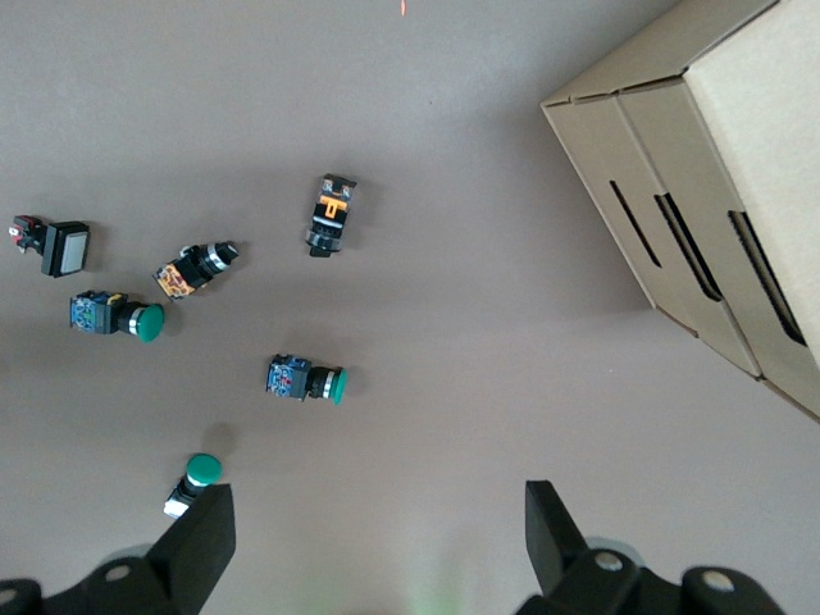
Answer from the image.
Question: Do you need to move left to be aligned with the cardboard box at (719, 168)? Yes or no?
Answer: no

Question: up or down in the cam view to aim at the cardboard box at (719, 168)
Answer: up

